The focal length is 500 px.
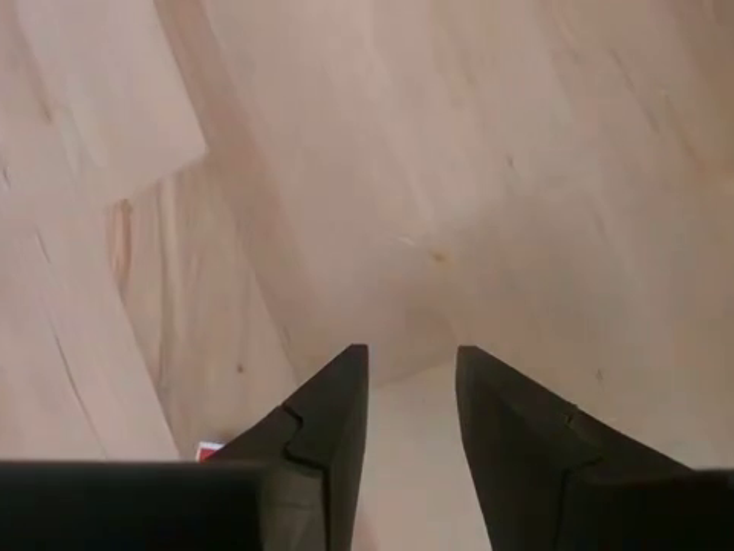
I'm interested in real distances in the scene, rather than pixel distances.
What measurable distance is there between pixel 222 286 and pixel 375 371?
5.1 centimetres

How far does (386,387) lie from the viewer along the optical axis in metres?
0.133

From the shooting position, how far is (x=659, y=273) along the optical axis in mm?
114

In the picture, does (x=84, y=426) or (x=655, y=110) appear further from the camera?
(x=84, y=426)

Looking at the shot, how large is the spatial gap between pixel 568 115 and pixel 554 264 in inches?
1.39

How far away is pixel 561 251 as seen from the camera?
11.9 centimetres

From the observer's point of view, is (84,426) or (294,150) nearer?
(294,150)

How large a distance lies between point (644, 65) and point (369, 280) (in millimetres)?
83

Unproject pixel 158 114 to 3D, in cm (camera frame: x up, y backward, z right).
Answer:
(4.8, -14.7, -6.2)

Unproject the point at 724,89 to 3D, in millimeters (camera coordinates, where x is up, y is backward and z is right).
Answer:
(41, -108, 79)

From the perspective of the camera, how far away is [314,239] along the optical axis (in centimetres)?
13.6

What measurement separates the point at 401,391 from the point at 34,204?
133mm

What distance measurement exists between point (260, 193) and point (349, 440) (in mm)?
85

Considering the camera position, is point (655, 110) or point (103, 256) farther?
point (103, 256)

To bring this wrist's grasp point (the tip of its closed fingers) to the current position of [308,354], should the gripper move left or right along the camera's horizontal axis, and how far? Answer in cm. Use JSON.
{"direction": "left", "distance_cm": 2.9}

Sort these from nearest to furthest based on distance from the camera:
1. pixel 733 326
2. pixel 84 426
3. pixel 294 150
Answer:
pixel 733 326
pixel 294 150
pixel 84 426

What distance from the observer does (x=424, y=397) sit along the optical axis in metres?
0.131

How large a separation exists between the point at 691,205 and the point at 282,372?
0.365 feet

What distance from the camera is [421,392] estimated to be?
0.131 meters

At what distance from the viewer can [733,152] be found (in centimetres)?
10.8

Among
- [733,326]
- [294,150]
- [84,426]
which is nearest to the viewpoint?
[733,326]

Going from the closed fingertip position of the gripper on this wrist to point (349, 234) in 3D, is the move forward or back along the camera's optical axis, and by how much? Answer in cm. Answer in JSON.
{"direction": "forward", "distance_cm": 2.5}

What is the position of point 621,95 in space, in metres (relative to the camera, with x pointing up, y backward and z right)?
(0.042, -0.114, 0.059)

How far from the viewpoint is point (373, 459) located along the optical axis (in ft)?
0.445

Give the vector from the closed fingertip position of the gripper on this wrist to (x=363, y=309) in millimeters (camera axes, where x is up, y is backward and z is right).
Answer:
(10, -25, -13)

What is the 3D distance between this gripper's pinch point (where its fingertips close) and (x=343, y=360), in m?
0.022

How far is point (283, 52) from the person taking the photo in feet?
0.444
